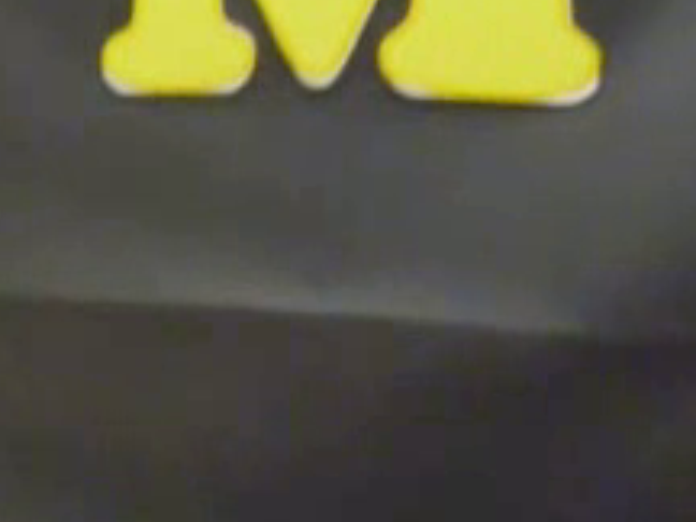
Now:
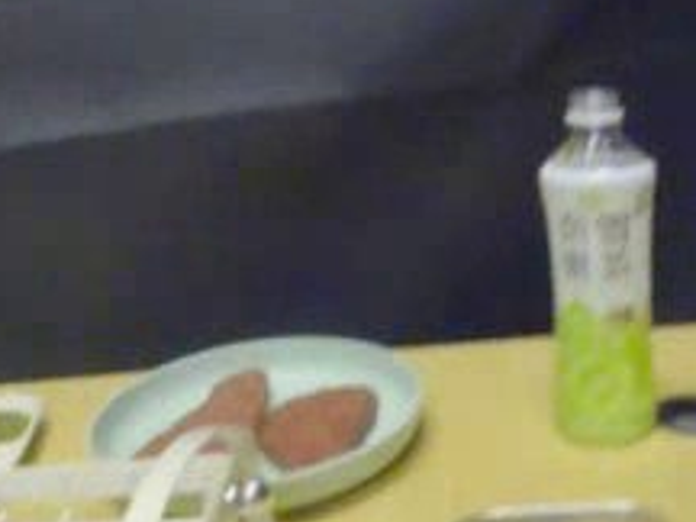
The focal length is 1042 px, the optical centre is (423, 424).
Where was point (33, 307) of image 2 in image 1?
[190, 469]
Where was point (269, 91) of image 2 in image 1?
[494, 298]
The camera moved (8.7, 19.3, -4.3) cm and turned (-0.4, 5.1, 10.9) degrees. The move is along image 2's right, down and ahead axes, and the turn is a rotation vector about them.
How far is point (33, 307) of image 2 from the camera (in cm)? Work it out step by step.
Same point in image 1: (190, 469)
Lens distortion: too large to triangulate
Depth by eye ~ 85.0 cm
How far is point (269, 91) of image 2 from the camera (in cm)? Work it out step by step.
Same point in image 1: (494, 298)
Lens distortion: too large to triangulate
Depth by eye ~ 78.2 cm
